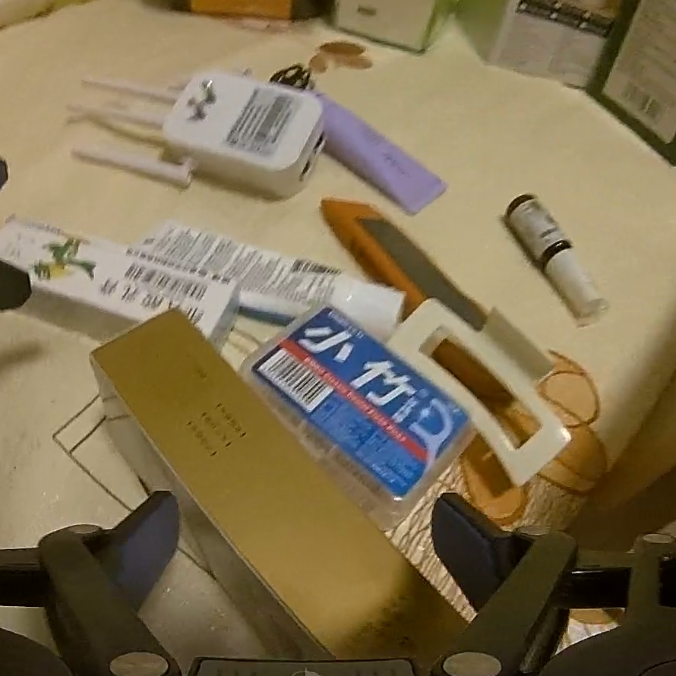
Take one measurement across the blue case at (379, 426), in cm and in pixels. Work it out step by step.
Actual size ≈ 8.2 cm
Opposite edges: (285, 332), (436, 483)
Size in pixels = √((436 - 285)² + (483 - 332)²) = 214 px
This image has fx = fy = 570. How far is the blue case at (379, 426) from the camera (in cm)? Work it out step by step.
Depth = focal length × actual size / size in pixels = 570 × 8.2 / 214 = 21.8 cm
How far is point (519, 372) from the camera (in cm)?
22.2
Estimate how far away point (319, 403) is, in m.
0.207
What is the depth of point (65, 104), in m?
0.362
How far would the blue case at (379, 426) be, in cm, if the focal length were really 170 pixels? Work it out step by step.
Depth = focal length × actual size / size in pixels = 170 × 8.2 / 214 = 6.5 cm
